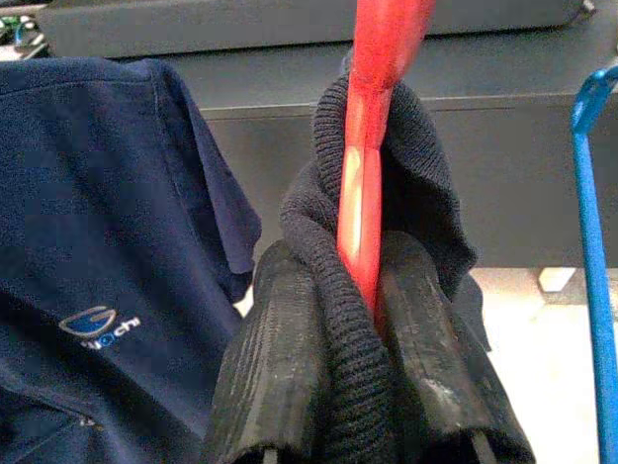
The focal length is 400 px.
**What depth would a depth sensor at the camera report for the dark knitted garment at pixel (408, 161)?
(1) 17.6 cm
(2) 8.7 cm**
2

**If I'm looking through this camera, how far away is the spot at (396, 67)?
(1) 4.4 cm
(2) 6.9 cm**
2

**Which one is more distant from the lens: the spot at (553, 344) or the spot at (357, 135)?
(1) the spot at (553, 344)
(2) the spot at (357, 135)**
1

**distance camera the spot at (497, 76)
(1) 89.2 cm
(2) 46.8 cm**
2

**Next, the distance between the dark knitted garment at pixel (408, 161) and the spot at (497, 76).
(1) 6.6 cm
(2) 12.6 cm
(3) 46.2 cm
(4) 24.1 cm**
3

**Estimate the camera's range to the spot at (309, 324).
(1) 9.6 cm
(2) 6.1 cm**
2

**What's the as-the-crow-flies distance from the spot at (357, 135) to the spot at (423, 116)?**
1.9 cm

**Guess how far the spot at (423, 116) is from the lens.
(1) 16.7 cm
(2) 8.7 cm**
2

